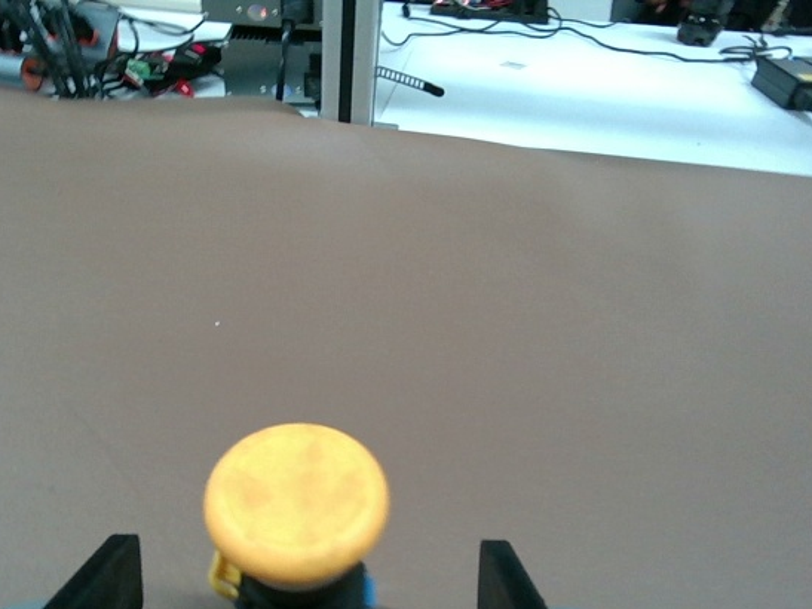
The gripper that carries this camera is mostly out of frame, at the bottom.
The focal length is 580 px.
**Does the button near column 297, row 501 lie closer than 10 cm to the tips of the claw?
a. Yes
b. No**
a

